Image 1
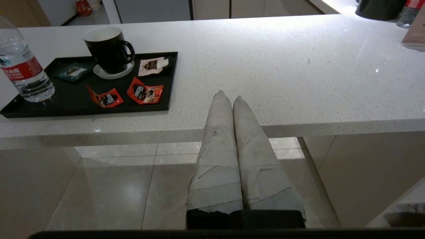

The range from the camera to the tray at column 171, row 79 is 511 mm.
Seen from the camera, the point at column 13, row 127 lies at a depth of 430 mm.
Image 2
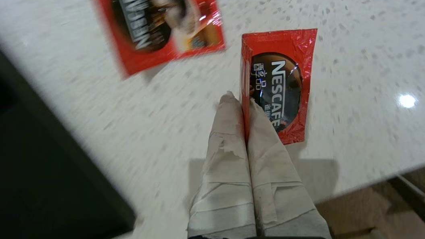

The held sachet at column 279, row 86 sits 155 mm from the camera.
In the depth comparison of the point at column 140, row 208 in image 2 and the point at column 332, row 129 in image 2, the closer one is the point at column 332, row 129 in image 2.
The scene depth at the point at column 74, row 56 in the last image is 189 mm.
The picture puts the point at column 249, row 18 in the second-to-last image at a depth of 810 mm.
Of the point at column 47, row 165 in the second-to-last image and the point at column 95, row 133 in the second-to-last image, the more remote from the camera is the point at column 47, row 165 in the second-to-last image.
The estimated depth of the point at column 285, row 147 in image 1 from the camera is 1535 mm.
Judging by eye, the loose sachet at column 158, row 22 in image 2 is 162 mm from the camera.
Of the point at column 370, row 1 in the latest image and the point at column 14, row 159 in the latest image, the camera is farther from the point at column 14, row 159 in the latest image.
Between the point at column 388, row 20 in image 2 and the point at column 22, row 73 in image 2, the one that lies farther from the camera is the point at column 22, row 73 in image 2.
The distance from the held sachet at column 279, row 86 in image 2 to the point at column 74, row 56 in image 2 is 144 mm.
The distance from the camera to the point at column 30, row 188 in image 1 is 1093 mm.
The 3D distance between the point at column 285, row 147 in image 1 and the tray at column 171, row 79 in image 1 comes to 1230 mm.
